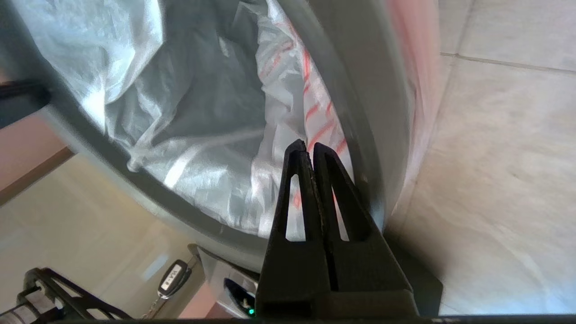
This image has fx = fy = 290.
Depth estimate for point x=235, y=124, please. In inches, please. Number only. 9.3
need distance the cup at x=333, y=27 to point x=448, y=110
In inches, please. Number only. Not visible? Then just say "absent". absent
